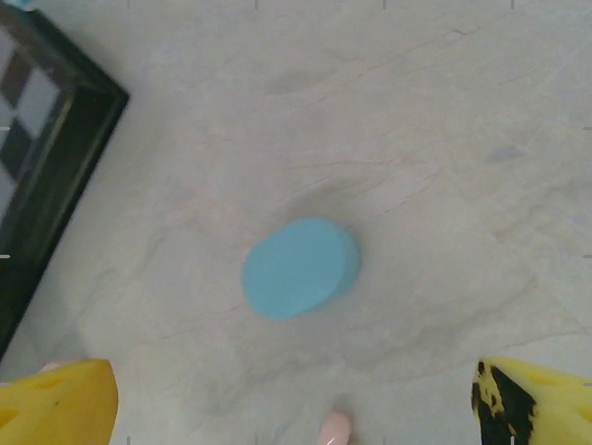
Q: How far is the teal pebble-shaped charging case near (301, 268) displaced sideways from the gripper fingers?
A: right by 0.5 centimeters
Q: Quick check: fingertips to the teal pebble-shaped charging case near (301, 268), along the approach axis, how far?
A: about 10.4 centimeters
